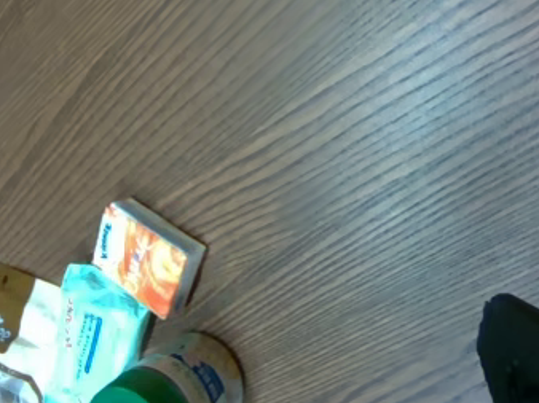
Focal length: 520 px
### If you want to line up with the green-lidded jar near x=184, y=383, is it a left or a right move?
left

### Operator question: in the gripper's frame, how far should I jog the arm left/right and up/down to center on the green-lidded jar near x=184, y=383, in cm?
left by 3.1 cm, then down by 19.7 cm

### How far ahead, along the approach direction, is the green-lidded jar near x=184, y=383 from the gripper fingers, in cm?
14.6 cm

